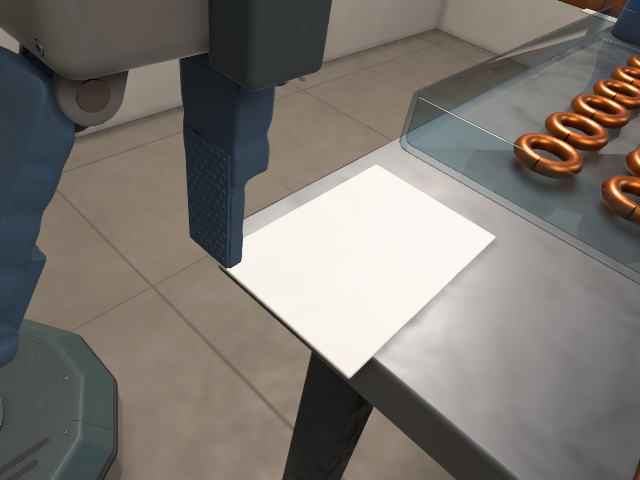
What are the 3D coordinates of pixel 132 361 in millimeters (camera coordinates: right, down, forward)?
(-438, 284, 1094)

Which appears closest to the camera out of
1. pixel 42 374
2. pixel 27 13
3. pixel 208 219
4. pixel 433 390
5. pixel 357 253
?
pixel 27 13

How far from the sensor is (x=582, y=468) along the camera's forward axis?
0.783ft

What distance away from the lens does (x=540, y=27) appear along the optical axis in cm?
274.8

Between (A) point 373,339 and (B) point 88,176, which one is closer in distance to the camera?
(A) point 373,339

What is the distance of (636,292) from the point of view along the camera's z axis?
0.343 m

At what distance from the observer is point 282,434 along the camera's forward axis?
1019 millimetres

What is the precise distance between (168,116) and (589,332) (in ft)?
6.100

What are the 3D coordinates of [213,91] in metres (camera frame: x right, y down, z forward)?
(-0.041, -0.057, 0.179)

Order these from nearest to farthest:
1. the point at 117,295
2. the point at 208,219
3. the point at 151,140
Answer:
1. the point at 208,219
2. the point at 117,295
3. the point at 151,140

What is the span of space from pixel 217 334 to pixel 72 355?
0.363 meters

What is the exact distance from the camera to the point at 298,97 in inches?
85.66

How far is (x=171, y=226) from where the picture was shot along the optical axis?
4.717ft

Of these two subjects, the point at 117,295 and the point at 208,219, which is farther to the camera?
the point at 117,295

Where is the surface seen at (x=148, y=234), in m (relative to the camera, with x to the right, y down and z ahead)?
(-0.512, -0.016, 1.399)

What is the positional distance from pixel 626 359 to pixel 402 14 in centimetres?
289.1

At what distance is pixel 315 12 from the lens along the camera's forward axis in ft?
0.450

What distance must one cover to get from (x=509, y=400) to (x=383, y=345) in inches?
2.96

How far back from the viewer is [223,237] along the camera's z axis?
0.723ft

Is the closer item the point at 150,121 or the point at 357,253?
the point at 357,253

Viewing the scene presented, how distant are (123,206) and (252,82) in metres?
1.466

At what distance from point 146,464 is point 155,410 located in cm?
11.3

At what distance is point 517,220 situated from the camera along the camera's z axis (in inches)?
15.22
